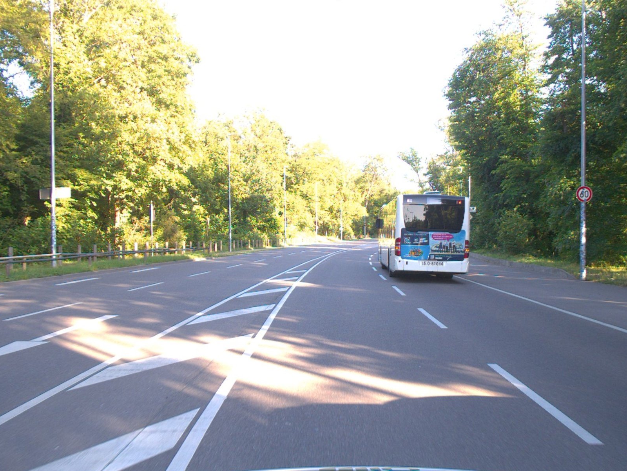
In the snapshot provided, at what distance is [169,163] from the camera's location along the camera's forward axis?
117ft

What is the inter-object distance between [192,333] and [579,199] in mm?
18337

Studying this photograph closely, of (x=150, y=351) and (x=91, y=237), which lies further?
(x=91, y=237)

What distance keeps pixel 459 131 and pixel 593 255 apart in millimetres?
21519

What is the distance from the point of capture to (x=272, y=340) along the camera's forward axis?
9.68 m

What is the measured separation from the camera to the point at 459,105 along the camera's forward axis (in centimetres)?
4867

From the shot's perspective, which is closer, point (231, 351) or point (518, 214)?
point (231, 351)

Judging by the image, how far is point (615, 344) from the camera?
32.6 ft

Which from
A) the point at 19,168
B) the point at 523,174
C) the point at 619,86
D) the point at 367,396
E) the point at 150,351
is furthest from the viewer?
the point at 523,174

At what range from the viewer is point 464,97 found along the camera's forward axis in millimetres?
48245

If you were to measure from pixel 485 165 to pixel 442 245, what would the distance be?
27365 millimetres

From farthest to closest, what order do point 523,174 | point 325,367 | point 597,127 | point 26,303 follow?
point 523,174 > point 597,127 > point 26,303 > point 325,367

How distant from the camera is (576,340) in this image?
980cm

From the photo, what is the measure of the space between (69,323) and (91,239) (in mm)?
23485

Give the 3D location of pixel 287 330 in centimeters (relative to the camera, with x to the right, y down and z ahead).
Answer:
(-43, 152, 1070)

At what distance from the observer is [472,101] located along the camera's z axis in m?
50.0

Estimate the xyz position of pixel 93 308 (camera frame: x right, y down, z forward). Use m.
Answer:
(-4.72, 1.49, 13.79)

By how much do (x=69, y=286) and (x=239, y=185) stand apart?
131 feet

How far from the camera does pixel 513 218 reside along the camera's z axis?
38.6 meters

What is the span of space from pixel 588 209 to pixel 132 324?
23.2m

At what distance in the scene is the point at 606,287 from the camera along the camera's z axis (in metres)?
21.0

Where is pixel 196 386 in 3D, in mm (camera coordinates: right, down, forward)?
(-1215, 1489, 6637)

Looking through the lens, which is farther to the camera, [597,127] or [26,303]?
[597,127]
